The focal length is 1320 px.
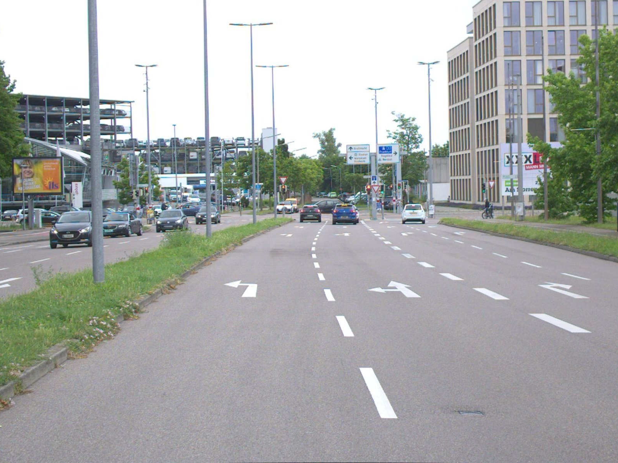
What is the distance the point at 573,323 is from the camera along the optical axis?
17543mm

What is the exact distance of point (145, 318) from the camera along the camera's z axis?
17409mm

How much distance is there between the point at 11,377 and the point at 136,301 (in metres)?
8.11

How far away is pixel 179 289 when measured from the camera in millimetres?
23427

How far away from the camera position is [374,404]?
400 inches

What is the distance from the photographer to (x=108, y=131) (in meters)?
22.3

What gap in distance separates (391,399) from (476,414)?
82 cm

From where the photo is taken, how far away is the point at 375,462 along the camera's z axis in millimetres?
7873

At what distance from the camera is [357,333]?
15842 millimetres

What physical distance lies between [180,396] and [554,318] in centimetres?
872

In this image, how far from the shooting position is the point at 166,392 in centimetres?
1074

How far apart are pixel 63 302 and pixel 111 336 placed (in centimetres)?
331

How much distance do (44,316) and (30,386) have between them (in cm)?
504

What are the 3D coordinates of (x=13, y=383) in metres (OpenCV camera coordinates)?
(-2.08, 1.06, 9.38)

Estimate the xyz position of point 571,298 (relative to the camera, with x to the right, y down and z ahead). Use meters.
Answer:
(4.45, 1.12, 22.34)

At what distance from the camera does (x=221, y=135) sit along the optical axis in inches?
1958

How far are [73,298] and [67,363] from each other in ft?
19.7

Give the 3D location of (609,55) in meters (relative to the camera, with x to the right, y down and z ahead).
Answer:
(14.61, -8.51, 64.07)
